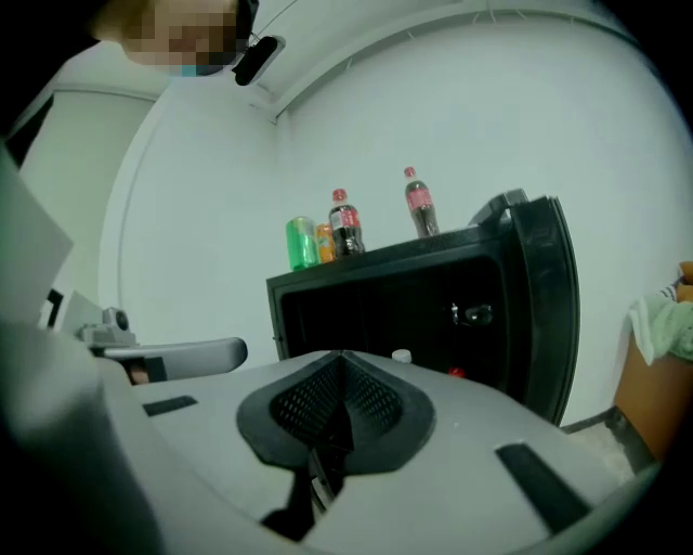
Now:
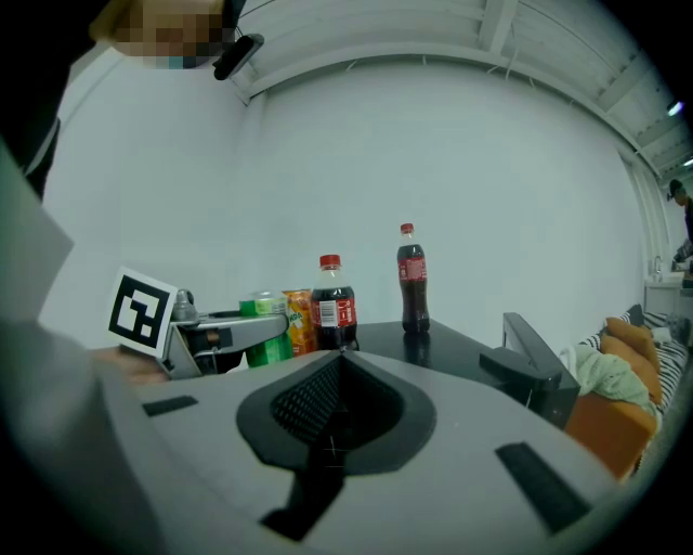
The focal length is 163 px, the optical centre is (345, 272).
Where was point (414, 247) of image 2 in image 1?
[417, 183]
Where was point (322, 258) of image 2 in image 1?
[334, 193]
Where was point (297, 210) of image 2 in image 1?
hidden
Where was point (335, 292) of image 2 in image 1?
[341, 207]
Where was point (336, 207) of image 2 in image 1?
[366, 185]
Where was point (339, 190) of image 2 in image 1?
[366, 170]
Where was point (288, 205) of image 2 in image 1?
[328, 193]
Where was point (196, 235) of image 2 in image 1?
[258, 230]
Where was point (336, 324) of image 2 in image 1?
[342, 226]
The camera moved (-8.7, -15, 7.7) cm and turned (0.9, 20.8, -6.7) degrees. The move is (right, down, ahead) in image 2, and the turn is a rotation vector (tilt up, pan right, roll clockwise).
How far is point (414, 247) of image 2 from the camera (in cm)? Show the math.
In image 1: (417, 183)
Lens distortion: too large to triangulate
Depth by eye ≈ 33.6 cm
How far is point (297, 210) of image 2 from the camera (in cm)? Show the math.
In image 1: hidden, so can't triangulate
Depth by eye ≈ 77.6 cm
